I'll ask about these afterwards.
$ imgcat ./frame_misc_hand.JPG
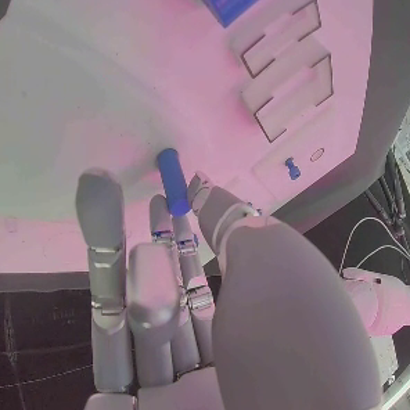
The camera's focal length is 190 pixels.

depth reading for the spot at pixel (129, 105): 0.109 m
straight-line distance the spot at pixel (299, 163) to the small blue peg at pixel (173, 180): 0.180 m
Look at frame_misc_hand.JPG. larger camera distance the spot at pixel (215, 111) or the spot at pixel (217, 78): the spot at pixel (215, 111)
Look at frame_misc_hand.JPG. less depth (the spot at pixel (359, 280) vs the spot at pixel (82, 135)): the spot at pixel (82, 135)
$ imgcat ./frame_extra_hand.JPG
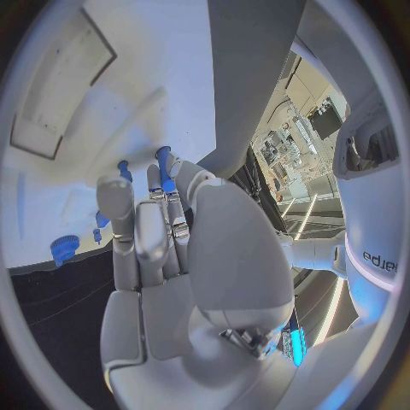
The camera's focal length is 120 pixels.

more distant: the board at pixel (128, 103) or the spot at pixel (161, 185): the spot at pixel (161, 185)
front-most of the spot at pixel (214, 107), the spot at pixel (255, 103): the spot at pixel (214, 107)
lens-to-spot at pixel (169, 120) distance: 0.106 m
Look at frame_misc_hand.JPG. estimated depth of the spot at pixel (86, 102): 0.094 m
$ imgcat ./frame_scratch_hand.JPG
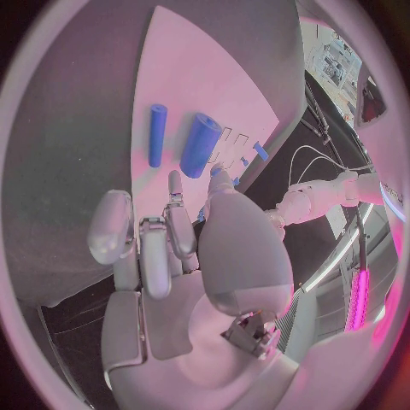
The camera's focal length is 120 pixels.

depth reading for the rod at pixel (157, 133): 0.087 m
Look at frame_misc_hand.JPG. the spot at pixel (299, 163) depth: 0.228 m
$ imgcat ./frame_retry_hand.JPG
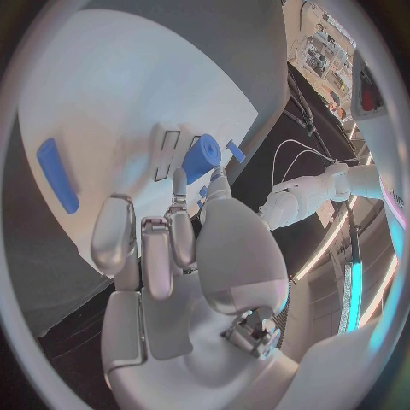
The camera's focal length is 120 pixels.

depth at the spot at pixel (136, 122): 0.077 m
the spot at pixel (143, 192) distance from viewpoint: 0.140 m
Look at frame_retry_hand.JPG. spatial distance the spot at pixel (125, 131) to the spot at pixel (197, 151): 0.072 m
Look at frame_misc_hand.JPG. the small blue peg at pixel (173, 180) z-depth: 0.128 m
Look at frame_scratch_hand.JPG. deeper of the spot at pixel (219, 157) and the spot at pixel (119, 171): the spot at pixel (219, 157)
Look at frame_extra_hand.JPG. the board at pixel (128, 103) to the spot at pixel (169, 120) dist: 0.048 m
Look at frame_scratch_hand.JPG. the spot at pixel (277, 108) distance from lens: 0.207 m
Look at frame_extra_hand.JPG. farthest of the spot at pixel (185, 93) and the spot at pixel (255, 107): the spot at pixel (255, 107)
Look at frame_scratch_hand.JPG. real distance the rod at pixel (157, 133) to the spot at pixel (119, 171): 0.057 m
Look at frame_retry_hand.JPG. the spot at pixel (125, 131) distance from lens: 0.073 m
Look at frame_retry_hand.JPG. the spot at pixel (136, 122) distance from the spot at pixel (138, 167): 0.042 m
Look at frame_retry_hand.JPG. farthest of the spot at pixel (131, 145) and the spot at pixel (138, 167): the spot at pixel (138, 167)
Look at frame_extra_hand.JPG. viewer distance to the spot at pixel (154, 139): 0.113 m
